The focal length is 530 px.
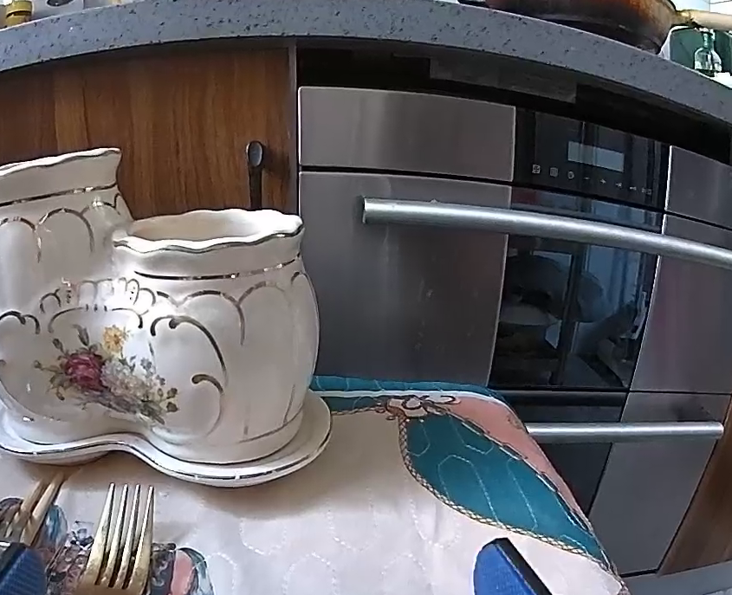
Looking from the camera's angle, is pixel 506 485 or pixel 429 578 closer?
pixel 429 578

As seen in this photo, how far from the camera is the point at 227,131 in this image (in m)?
0.44

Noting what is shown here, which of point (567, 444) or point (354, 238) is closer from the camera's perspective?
point (354, 238)

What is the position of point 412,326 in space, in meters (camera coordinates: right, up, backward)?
(0.045, -0.027, -0.518)

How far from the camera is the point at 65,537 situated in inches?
7.08

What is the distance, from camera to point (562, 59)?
434 millimetres

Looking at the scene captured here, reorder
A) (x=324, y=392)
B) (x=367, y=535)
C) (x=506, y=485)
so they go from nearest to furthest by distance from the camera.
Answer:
(x=367, y=535) → (x=506, y=485) → (x=324, y=392)

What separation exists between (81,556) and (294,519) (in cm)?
9.2

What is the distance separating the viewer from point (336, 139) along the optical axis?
458 mm

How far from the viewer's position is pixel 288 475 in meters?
0.24

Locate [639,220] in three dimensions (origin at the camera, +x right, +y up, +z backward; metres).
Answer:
(0.296, 0.094, -0.517)

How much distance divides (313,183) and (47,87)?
0.861 feet

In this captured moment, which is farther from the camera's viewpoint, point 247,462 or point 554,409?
point 554,409

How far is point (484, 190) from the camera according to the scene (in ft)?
1.60

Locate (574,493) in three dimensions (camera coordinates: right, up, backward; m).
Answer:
(0.271, -0.227, -0.601)

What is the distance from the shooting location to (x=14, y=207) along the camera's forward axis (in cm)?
18.1

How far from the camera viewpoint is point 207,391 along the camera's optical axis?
0.633 ft

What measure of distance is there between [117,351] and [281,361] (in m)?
0.07

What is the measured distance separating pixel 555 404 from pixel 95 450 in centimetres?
49.5

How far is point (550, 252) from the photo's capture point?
514mm

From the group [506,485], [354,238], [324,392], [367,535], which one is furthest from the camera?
[354,238]

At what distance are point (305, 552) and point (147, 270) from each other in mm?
126

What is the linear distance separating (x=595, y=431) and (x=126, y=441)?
488mm
